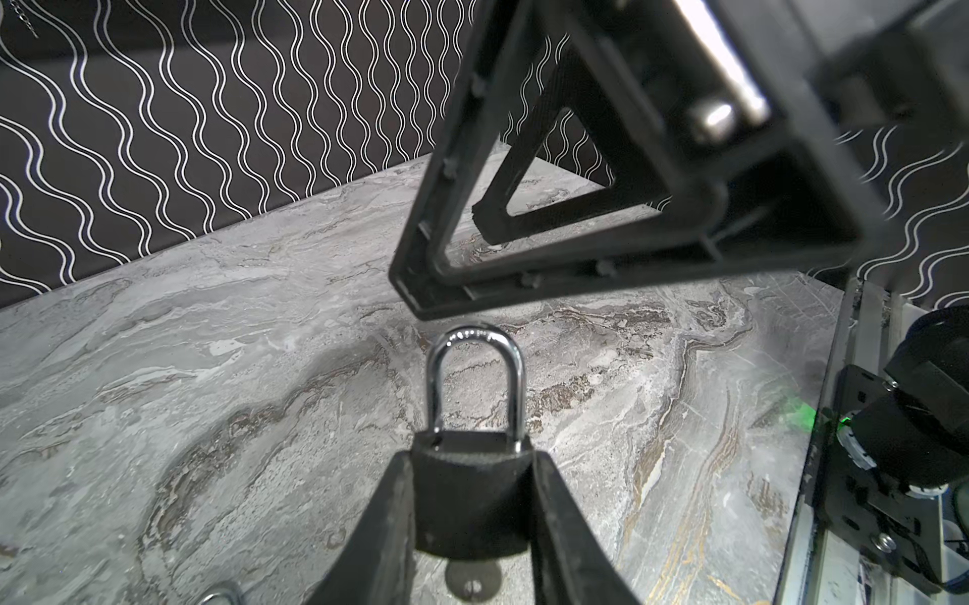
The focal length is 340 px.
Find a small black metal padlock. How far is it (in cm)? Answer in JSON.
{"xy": [472, 467], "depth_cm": 8.2}
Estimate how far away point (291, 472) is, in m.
0.28
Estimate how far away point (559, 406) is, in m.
0.34
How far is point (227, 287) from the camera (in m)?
0.43
